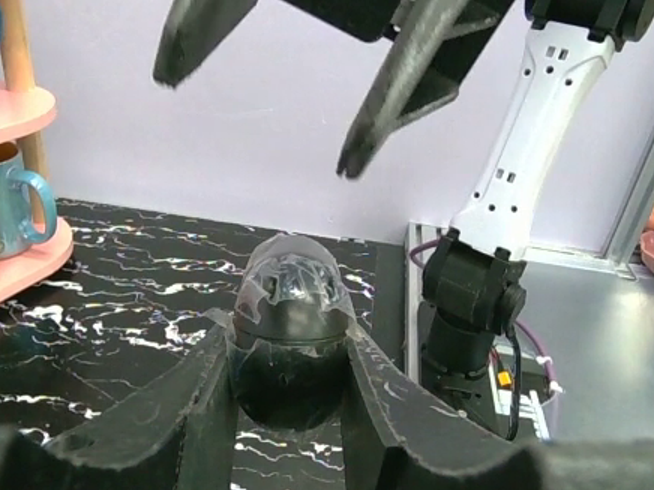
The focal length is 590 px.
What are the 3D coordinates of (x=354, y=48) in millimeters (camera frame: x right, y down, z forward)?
(35, -253, 763)

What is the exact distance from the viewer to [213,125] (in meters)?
0.830

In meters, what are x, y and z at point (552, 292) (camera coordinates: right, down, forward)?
(0.290, 0.062, 0.768)

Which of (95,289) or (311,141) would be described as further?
(311,141)

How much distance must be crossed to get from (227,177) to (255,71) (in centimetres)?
16.3

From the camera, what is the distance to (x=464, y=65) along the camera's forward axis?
177 mm

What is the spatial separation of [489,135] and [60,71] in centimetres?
60.7

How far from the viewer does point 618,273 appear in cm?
83.5

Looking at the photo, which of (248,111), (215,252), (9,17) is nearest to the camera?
(9,17)

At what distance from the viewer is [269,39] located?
2.513 ft

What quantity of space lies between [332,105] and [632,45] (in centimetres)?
37.9

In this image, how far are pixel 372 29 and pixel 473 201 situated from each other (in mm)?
362

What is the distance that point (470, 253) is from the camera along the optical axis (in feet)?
1.722

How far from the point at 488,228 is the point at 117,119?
575 mm

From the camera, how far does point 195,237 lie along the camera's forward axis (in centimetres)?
79.0

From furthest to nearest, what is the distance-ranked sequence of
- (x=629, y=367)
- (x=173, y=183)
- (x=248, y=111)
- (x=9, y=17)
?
(x=173, y=183) → (x=248, y=111) → (x=629, y=367) → (x=9, y=17)

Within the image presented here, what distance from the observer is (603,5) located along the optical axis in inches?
18.16

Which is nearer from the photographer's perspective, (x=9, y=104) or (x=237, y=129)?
(x=9, y=104)

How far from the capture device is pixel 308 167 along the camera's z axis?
84.8 cm

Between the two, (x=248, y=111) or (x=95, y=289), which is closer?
(x=95, y=289)

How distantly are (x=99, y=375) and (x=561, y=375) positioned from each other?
473 mm

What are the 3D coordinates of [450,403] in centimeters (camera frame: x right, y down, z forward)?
(11.7, 15.1, 55.6)

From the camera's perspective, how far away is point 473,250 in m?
0.524
